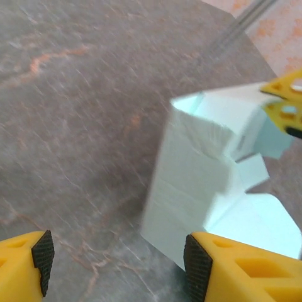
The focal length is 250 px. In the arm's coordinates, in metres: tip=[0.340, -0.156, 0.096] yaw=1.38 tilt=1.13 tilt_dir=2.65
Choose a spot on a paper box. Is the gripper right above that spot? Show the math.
Paper box: pixel (188, 182)
Spot straight below the gripper: (48, 272)
Error right in the picture ≈ 0.052 m
Error up in the picture ≈ 0.042 m
Picture right, in the arm's axes = (cos(yaw), sin(yaw)) = (cos(1.38), sin(1.38)) = (0.190, 0.982)
Picture up, in the arm's axes = (-sin(yaw), cos(yaw)) = (-0.982, 0.190)
Move = error right · picture right + error up · picture up = 0.052 · (0.190, 0.982) + 0.042 · (-0.982, 0.190) = (-0.031, 0.059) m
Target = tip + move = (0.340, -0.156) + (-0.031, 0.059) = (0.309, -0.097) m
Distance to move = √((-0.031)² + 0.059²) = 0.067 m
Lined up (within 0.02 m)? 0.067 ≥ 0.02, so no
